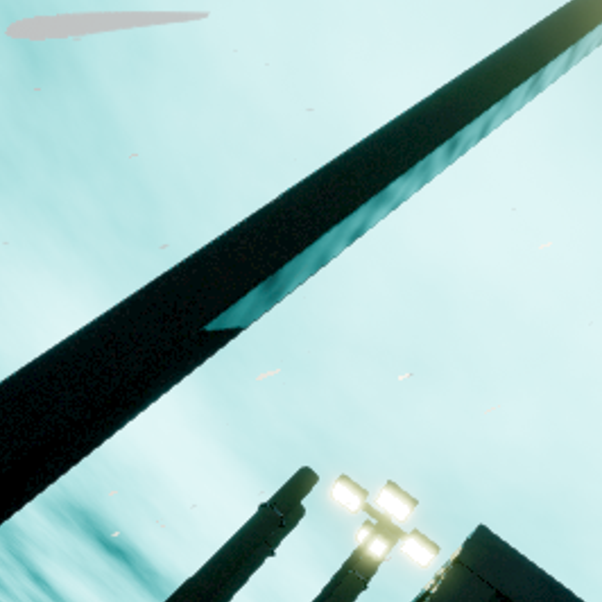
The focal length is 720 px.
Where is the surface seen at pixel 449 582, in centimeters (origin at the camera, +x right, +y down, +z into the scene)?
(280, 535, 1277)

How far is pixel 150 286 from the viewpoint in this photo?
1.90 meters

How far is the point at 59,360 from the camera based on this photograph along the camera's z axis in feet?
5.63

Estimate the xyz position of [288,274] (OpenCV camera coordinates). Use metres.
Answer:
(-0.02, -0.05, 2.10)

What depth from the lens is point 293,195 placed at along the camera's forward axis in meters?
2.21

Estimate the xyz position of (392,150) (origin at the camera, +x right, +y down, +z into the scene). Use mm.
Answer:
(313, -460, 2438)

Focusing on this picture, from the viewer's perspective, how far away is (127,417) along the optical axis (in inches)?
71.3

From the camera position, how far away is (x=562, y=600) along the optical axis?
12.8 metres

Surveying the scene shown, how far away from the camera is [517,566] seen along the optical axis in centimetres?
1311

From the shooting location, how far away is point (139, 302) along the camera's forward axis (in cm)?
186

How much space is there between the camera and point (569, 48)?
3.14 meters

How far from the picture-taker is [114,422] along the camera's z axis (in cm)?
177
